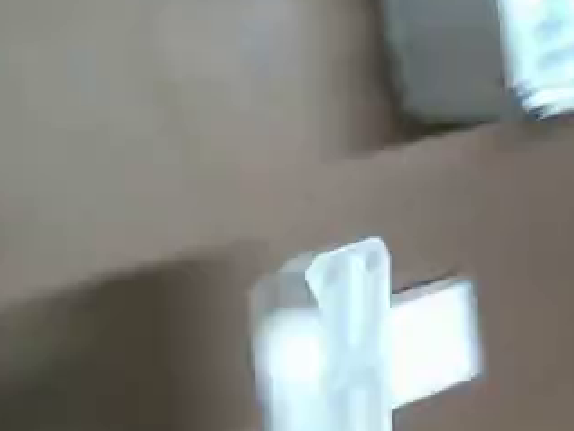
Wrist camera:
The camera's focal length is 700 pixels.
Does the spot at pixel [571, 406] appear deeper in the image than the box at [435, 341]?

Yes

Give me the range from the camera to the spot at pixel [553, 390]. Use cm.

Somewhere near 52.7 cm.

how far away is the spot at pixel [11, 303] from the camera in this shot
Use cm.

Roughly 36.8 cm.

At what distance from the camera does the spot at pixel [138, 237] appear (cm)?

Depth: 39.0 cm.

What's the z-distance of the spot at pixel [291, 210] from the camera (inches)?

The depth is 16.7 in.

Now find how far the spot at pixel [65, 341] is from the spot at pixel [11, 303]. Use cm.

That's roughly 3.3 cm.

